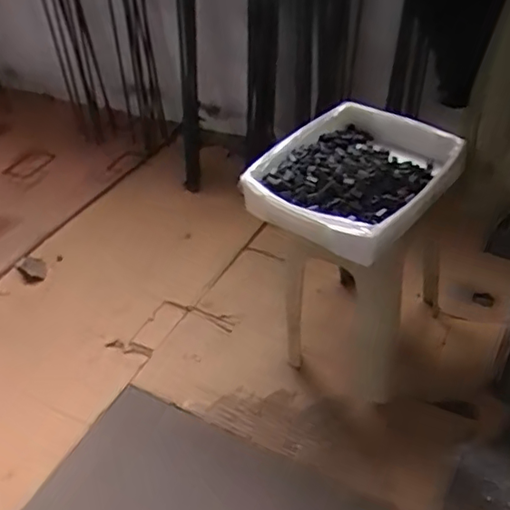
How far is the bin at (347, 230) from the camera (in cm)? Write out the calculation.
Edge pixels: (239, 182), (463, 141)
Real size ≈ 44.9 cm
Apparent size = √((463 - 239)² + (182 - 141)²) = 228 px
Focal length ≈ 570 px
Depth = focal length · real size / apparent size = 570 · 44.9 / 228 = 112.2 cm
